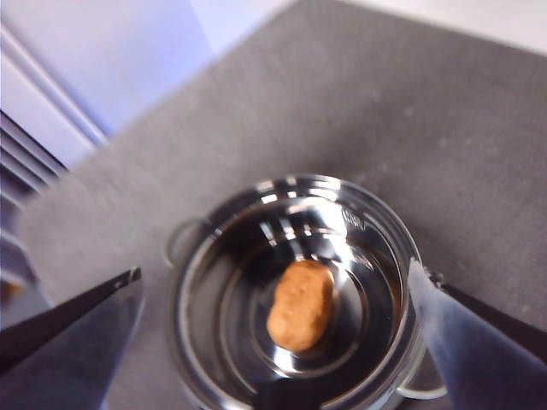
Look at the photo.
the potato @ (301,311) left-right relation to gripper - right
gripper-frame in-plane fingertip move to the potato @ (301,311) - right by 0.8 in, then down by 6.0 in
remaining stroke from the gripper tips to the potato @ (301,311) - 7.3 in
